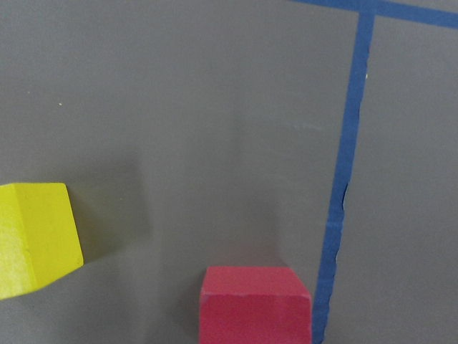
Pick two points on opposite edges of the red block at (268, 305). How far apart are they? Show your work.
Real span ≈ 4.9 cm
Endpoints: (200, 305), (310, 305)
Span in the image = 310 − 200 = 110 px
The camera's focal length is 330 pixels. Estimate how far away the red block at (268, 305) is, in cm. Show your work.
Distance = focal length × real span ÷ span in the image = 330 × 4.9 ÷ 110 = 14.7 cm
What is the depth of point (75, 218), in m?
0.198
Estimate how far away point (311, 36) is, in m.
0.200
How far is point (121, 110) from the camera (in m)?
0.200
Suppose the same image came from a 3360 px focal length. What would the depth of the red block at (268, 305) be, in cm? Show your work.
Distance = focal length × real span ÷ span in the image = 3360 × 4.9 ÷ 110 = 149.7 cm
